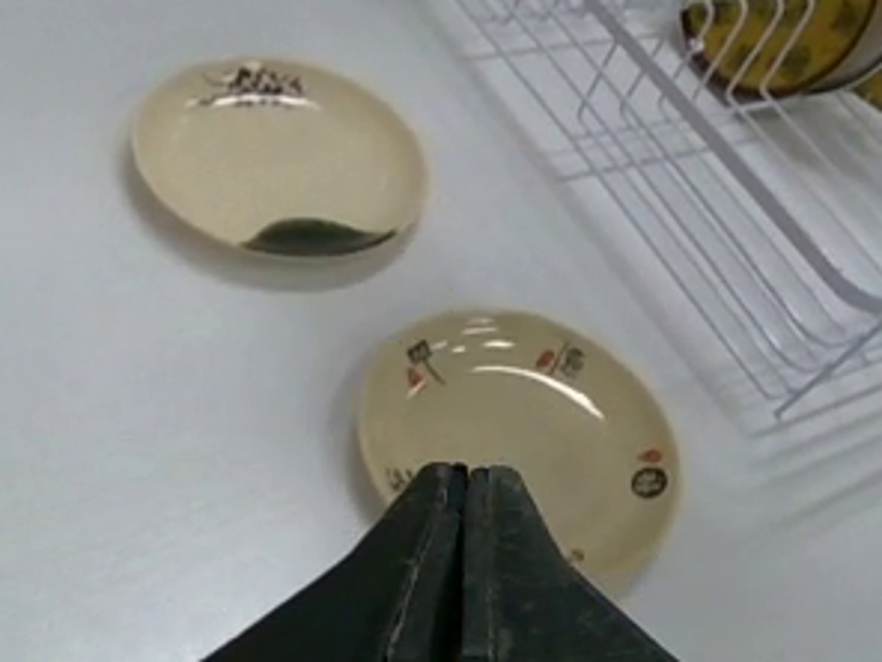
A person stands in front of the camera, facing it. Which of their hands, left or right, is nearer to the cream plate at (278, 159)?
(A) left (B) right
(B) right
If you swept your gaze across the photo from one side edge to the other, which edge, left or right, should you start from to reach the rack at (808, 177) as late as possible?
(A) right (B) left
(B) left
